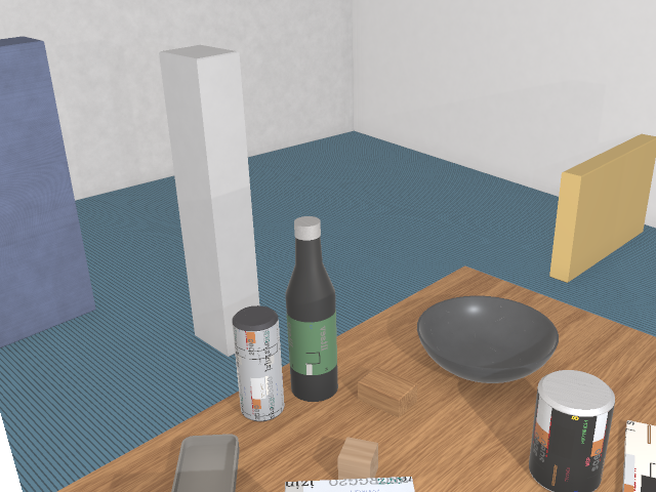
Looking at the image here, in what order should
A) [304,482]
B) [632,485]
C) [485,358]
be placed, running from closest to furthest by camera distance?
[304,482] → [632,485] → [485,358]

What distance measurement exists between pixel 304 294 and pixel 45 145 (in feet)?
6.545

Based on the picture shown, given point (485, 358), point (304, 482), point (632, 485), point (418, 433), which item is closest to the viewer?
point (304, 482)

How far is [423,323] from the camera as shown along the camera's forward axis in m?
0.966

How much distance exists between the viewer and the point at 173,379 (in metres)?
2.417

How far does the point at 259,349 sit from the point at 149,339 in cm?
194.7

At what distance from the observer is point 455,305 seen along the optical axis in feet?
3.303

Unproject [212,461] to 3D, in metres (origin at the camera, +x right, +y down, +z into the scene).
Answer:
(-0.128, 0.239, 0.791)

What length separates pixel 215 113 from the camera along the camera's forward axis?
86.11 inches

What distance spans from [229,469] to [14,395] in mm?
1856

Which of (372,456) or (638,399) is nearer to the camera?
(372,456)

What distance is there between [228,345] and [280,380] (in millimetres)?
1701

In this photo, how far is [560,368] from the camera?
0.935m

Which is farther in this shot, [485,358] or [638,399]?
[485,358]

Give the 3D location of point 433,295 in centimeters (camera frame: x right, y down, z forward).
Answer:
(16.5, 7.8, 111.9)

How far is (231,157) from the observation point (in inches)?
89.68

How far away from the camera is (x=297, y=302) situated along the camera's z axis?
2.726 feet

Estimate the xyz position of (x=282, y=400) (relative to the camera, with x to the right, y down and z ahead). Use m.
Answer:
(-0.055, 0.186, 0.860)

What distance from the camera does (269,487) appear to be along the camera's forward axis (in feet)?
2.484

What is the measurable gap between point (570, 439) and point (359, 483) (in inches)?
10.69

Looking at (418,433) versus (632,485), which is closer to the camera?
(632,485)

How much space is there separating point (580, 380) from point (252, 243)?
1.804 meters

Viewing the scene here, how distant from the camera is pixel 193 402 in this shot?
2302 millimetres
